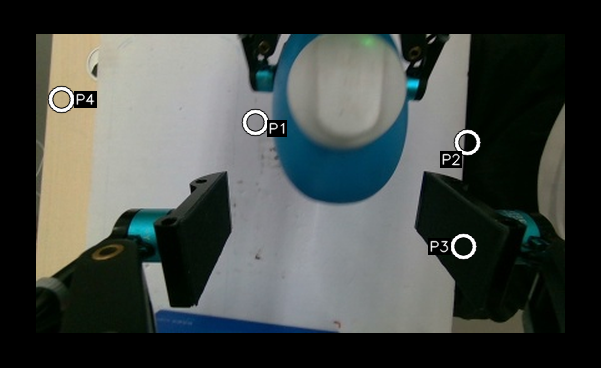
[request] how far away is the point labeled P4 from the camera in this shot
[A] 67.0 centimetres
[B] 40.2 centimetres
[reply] B
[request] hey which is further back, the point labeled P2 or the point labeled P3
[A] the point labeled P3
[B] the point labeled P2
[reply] B
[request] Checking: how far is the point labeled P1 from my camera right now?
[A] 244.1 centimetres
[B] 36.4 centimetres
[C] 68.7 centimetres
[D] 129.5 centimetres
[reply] B
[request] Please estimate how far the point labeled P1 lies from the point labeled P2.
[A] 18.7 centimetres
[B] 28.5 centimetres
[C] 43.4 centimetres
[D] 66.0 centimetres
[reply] B
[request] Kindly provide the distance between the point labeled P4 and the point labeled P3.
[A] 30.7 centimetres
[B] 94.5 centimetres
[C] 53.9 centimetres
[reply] C
